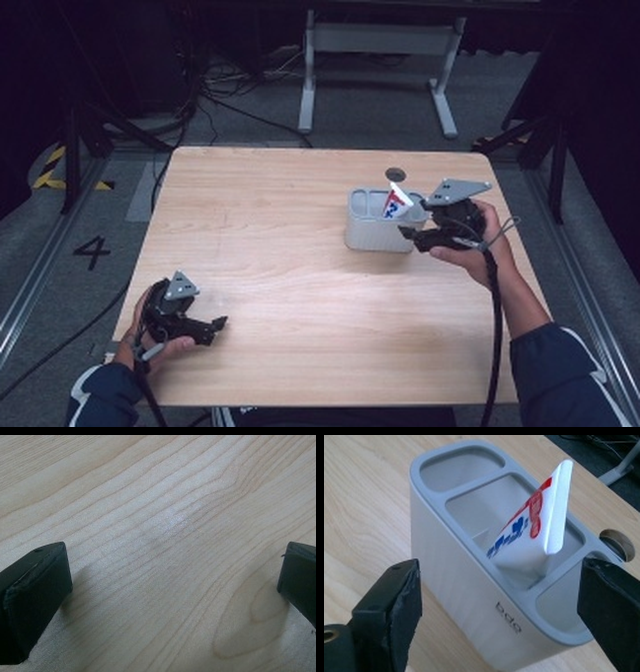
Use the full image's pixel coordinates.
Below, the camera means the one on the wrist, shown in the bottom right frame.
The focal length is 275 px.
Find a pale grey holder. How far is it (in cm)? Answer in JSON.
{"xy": [464, 576], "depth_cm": 17.3}
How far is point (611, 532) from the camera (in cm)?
36.1
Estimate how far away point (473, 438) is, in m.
0.388
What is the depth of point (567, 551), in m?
0.181
